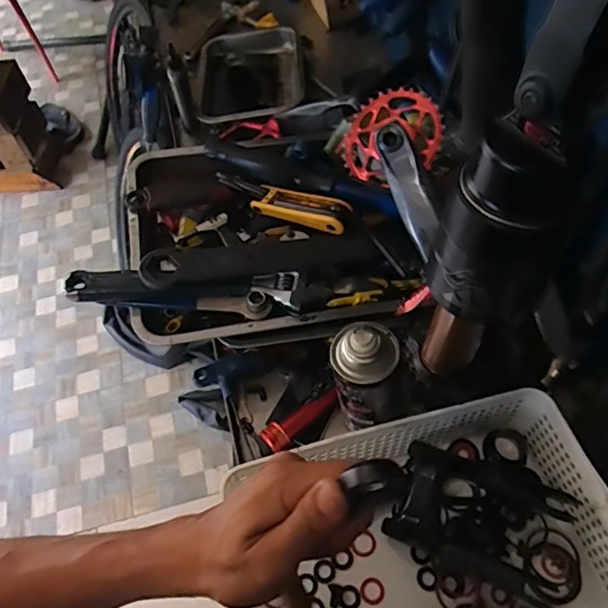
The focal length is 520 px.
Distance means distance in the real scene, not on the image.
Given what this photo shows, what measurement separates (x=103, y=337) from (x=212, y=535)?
5.264 ft

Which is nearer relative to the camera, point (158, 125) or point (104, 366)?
point (158, 125)

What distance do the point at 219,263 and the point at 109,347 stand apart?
1305 mm

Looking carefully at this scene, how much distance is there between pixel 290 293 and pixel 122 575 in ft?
1.101

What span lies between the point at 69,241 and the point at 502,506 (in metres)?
1.894

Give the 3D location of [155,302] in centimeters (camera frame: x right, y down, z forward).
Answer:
(-16.6, -0.1, 58.5)

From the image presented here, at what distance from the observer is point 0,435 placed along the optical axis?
158.6 centimetres

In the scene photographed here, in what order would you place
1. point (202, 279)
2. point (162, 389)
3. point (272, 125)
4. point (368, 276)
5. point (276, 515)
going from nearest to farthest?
point (276, 515) < point (202, 279) < point (368, 276) < point (272, 125) < point (162, 389)

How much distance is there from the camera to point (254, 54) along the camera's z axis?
1.035m

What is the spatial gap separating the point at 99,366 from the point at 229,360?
122.2 cm

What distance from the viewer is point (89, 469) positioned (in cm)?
147.9

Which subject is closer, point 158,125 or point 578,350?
point 578,350

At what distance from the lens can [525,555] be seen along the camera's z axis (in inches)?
19.77

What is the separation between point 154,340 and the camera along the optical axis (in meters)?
0.579

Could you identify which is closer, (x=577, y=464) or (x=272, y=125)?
(x=577, y=464)

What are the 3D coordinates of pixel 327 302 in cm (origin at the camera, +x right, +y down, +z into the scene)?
(2.6, -0.1, 59.8)

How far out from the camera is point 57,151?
2314mm

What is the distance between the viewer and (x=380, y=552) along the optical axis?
0.504 meters

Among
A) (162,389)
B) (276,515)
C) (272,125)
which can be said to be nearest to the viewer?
(276,515)

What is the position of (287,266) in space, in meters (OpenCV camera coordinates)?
(-0.019, -0.043, 0.608)

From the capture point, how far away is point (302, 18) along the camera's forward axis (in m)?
1.131

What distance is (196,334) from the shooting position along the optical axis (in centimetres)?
57.6

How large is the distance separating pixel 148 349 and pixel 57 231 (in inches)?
29.38
